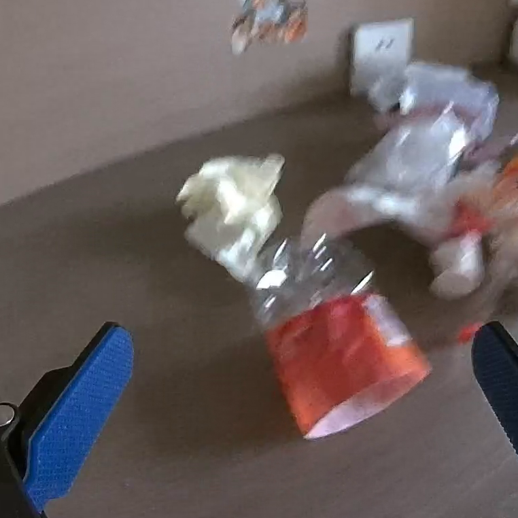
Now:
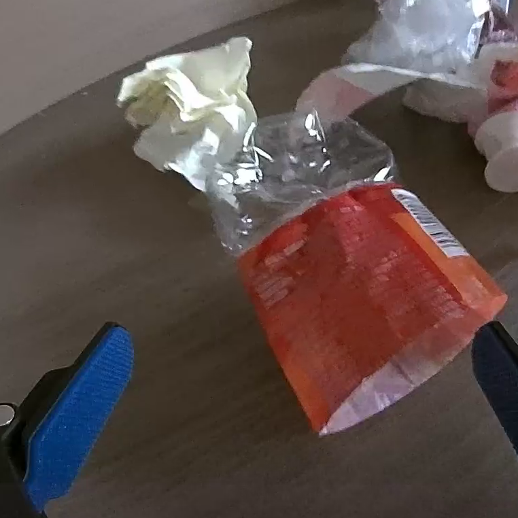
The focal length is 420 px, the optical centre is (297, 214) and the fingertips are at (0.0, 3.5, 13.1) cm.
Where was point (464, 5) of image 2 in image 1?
[445, 144]
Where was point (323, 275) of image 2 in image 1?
[317, 346]
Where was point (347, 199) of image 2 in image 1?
[336, 304]
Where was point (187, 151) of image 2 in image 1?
[229, 246]
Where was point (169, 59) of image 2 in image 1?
[219, 165]
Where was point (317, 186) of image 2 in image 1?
[320, 286]
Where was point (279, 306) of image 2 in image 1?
[290, 362]
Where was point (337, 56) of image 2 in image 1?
[342, 172]
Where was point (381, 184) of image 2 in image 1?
[358, 295]
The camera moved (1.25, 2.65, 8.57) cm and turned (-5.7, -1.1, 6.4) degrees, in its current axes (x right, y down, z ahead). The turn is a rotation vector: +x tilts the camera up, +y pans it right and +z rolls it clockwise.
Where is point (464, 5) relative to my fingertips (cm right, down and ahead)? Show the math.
In image 1: (445, 144)
Lens distortion: too large to triangulate
Estimated depth ≈ 21.4 cm
Right of the camera ≈ 10.0 cm
Down from the camera ≈ -12.5 cm
Offset = (right, down, depth) - fingertips = (10.0, -12.5, 21.4) - (0.0, 3.5, 13.1) = (10.0, -16.0, 8.3) cm
Between the fingers? no
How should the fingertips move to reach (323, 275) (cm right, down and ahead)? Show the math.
In image 1: (317, 346)
Lens distortion: too large to triangulate
Estimated depth ≈ 11.6 cm
Right of the camera = (x - centre x) × depth / focal length = (323 - 297) × 11.6 / 420 = 0.7 cm
Down from the camera = (y - centre y) × depth / focal length = (275 - 214) × 11.6 / 420 = 1.7 cm
Offset = (right, down, depth) - fingertips = (0.7, 1.7, 11.6) - (0.0, 3.5, 13.1) = (0.7, -1.8, -1.5) cm
Between the fingers? no
